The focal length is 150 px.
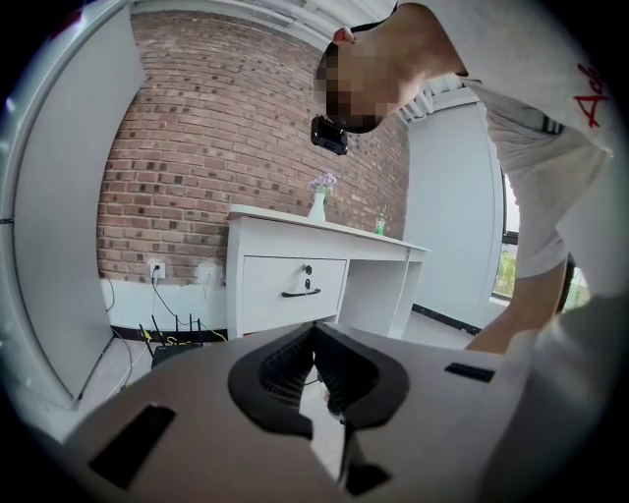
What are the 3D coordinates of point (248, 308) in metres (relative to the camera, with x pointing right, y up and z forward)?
(-0.144, -0.131, 0.303)

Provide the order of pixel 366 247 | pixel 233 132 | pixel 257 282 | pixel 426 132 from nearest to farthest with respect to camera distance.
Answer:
1. pixel 257 282
2. pixel 366 247
3. pixel 233 132
4. pixel 426 132

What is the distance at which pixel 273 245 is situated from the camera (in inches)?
12.34

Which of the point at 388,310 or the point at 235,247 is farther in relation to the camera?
the point at 388,310

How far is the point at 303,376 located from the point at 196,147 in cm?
99.9

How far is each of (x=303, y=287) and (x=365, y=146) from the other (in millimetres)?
1430

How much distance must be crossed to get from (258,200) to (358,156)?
95.9 cm

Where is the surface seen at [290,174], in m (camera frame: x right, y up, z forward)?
(-0.140, 0.488, 0.874)

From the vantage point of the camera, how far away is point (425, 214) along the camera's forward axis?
1539 millimetres

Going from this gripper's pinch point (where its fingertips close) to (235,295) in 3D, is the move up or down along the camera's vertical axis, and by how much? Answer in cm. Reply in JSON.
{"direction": "down", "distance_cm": 4.5}

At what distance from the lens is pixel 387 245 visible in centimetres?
60.0

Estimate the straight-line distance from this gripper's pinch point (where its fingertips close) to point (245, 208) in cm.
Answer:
19.4

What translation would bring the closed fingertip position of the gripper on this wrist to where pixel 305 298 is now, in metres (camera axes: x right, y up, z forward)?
(-0.028, -0.076, 0.278)

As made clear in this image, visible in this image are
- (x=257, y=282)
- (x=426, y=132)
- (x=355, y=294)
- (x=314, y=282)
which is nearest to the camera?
(x=257, y=282)

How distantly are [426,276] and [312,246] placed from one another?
1786 mm

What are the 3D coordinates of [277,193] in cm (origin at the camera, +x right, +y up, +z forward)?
(-21.3, 35.4, 85.6)

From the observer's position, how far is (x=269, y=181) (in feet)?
2.677

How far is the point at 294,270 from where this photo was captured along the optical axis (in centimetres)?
35.4

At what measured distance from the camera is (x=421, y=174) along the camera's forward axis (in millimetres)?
1547

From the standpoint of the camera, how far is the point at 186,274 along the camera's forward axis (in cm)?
65.8

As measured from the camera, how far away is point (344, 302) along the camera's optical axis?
3.613 feet

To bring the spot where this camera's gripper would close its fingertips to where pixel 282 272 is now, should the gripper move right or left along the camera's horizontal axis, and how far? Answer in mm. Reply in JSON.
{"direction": "left", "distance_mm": 78}

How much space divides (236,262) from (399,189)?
192.9 centimetres

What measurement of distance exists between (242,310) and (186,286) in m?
0.661

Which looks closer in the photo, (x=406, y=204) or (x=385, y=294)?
(x=385, y=294)

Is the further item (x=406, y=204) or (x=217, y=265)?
(x=406, y=204)

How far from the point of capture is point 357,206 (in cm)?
122.7
